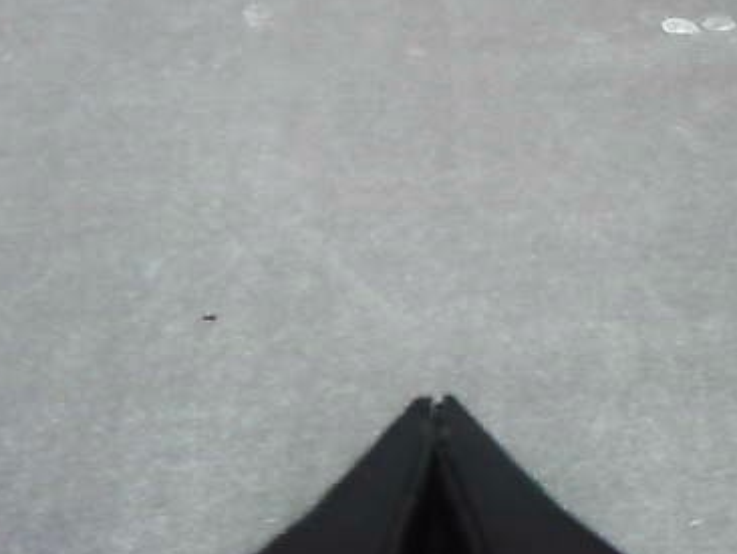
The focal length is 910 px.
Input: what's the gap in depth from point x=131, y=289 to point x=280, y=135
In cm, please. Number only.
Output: 5.6
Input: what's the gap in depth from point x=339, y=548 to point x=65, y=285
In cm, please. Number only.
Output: 20.2
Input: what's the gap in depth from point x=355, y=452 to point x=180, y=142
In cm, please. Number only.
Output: 10.6
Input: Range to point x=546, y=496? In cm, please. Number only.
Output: 9.6
